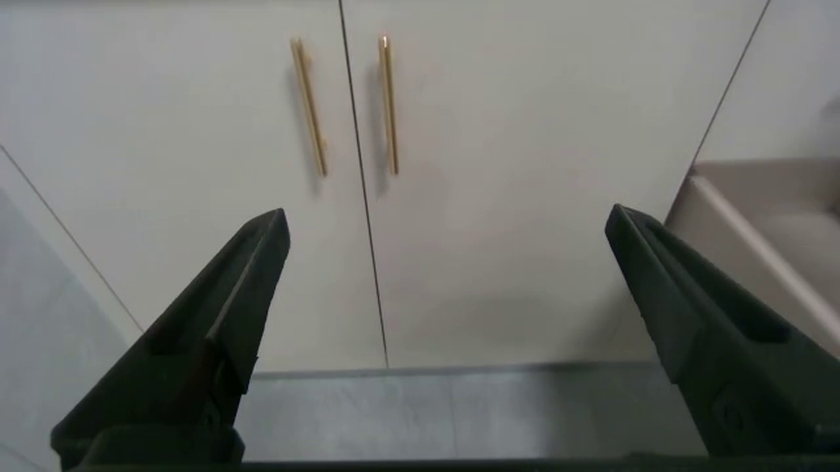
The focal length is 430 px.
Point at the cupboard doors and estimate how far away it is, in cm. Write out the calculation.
Location: (355, 197)
Edge pixels: (36, 192), (360, 180)
Size in the image = sqrt((360 - 36)^2 + (192 - 180)^2) = 324 px
True size ≈ 37.1 cm
Depth = focal length * true size / size in the image = 430 * 37.1 / 324 = 49.2 cm
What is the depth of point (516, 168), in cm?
48.2
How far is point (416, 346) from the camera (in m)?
0.71
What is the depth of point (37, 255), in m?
0.52
